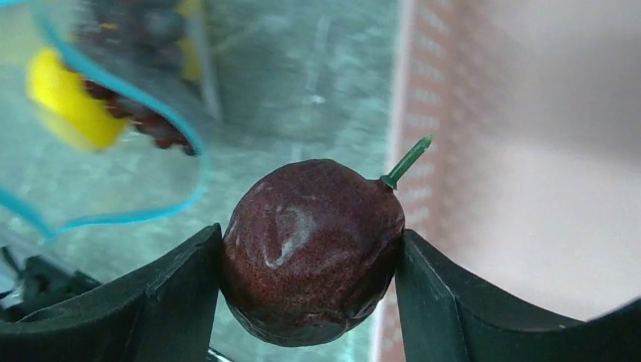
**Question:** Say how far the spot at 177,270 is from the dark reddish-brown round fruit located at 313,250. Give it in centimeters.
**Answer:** 3.4 cm

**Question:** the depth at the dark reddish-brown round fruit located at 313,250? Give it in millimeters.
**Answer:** 115 mm

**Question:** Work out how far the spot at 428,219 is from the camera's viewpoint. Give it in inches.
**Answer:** 11.5 in

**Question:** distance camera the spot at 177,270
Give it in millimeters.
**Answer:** 101 mm

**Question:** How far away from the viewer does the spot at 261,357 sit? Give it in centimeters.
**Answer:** 39.2 cm

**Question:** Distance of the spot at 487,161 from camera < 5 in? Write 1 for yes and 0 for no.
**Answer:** 0

